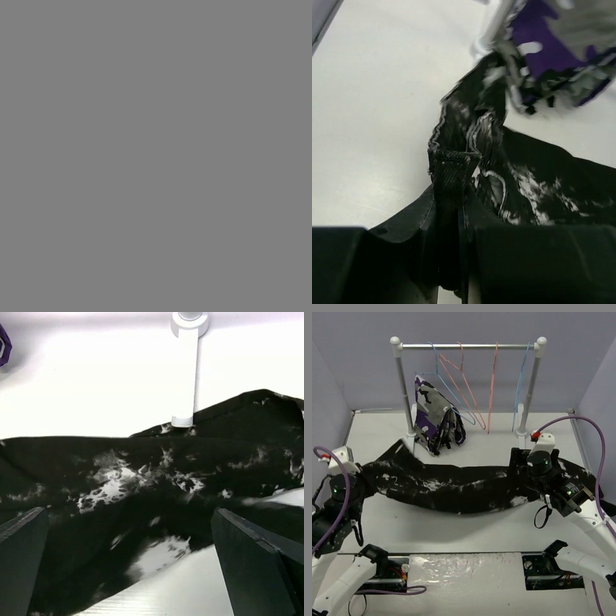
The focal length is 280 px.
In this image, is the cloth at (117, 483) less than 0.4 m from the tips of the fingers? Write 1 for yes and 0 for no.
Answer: 1
